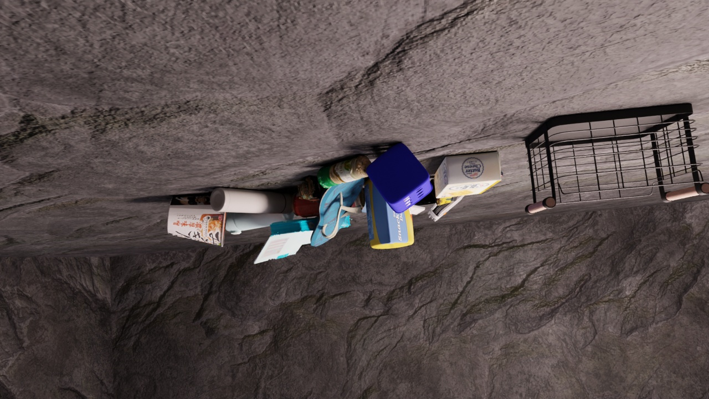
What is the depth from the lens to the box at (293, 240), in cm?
125.9
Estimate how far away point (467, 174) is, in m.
1.026
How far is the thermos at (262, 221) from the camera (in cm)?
138.7
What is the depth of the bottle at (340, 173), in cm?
92.3
